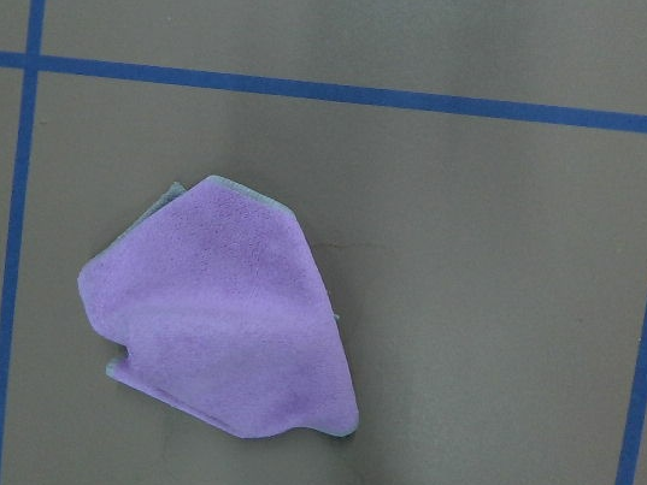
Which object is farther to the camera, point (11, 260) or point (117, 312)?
point (11, 260)

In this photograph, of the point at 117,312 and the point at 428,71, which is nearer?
the point at 117,312

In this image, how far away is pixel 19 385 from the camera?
37.0cm

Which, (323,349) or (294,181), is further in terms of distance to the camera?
(294,181)

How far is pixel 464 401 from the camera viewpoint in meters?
0.344

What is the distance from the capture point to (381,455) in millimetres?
350

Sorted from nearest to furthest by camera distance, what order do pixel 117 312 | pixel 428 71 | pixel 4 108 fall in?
pixel 117 312, pixel 428 71, pixel 4 108

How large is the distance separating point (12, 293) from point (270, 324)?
0.632ft

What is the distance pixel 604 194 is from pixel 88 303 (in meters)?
0.307

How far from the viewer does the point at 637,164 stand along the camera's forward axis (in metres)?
0.329

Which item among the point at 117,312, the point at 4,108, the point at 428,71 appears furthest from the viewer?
the point at 4,108

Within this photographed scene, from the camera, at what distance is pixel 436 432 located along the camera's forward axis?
0.346m

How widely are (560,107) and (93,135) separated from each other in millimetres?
290

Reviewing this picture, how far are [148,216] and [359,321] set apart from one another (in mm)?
150

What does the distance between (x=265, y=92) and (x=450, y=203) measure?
0.133 metres

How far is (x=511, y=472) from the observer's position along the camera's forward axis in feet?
1.123

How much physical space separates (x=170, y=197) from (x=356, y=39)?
0.497 ft

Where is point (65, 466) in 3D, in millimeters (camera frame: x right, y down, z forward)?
(-174, 151, 369)

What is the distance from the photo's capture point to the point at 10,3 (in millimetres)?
361

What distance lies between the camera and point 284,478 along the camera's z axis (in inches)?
14.01

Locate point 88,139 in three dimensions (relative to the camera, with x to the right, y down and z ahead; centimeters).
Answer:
(-15.3, -6.7, 35.9)

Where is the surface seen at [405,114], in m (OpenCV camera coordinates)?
(0.050, -0.077, 0.340)

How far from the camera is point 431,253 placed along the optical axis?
1.122 ft
